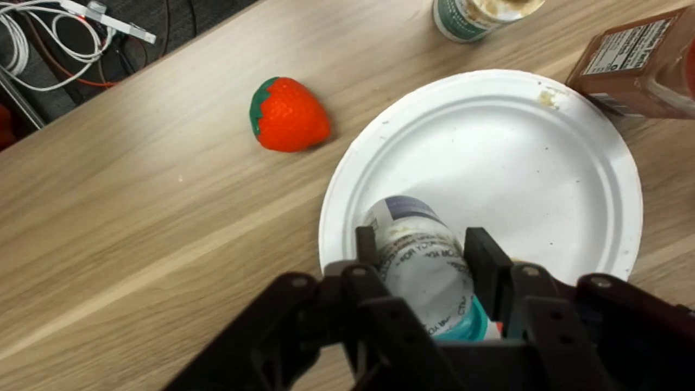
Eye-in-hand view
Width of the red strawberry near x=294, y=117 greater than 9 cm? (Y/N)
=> N
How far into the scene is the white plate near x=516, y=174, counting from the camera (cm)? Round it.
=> 28 cm
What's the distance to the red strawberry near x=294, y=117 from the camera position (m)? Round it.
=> 0.23 m
